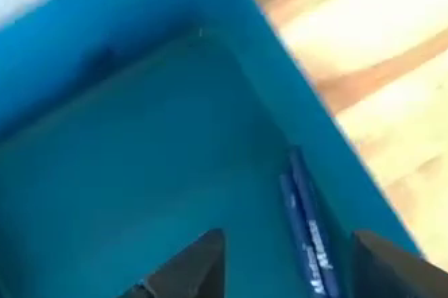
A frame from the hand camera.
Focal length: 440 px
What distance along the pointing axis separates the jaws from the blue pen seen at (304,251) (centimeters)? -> 9.1
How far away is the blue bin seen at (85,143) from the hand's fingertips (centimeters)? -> 16.5
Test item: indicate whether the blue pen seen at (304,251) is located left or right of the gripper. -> right
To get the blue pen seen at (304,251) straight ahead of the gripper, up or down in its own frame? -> down
